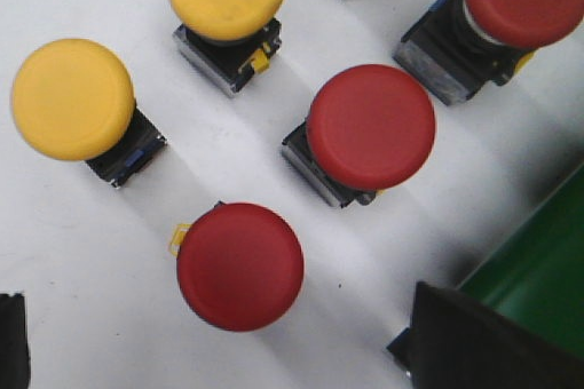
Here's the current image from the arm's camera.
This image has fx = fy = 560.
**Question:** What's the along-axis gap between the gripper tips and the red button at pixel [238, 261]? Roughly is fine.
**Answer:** Approximately 0.06 m.

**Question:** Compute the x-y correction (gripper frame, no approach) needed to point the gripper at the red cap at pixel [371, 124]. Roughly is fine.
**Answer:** Shift 0.05 m right and 0.03 m up.

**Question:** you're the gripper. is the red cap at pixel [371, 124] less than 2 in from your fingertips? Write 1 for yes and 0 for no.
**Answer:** 0

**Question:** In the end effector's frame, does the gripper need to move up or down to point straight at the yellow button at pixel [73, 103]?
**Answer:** The gripper should go up.

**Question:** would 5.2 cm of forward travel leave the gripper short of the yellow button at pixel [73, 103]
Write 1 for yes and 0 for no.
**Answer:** 1

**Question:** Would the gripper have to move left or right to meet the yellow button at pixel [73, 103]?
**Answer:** Left, that's it.

